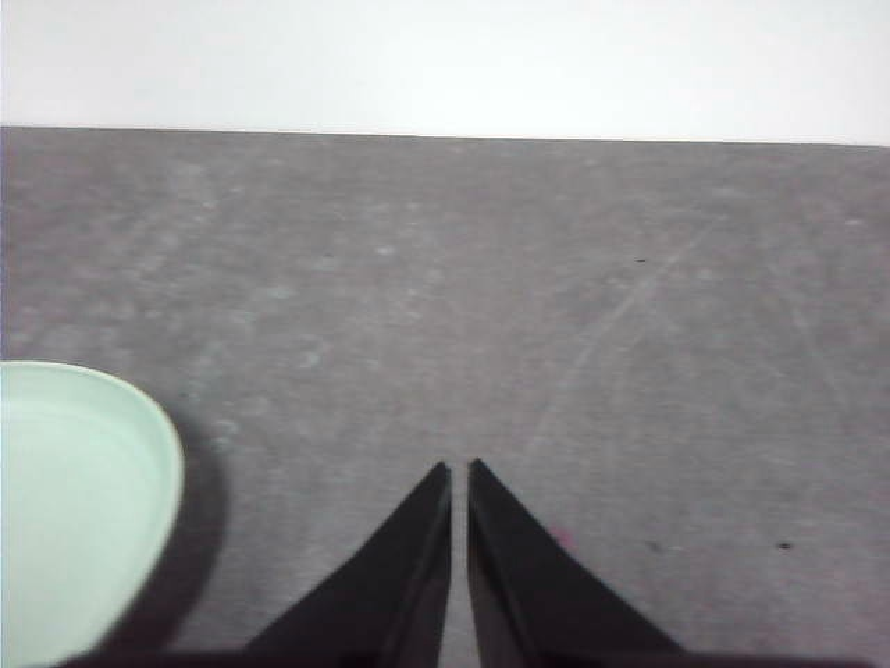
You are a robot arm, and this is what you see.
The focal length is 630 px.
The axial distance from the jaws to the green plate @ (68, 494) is 12.0 centimeters.
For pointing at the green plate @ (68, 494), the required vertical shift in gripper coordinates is down.
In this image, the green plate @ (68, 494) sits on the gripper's left.
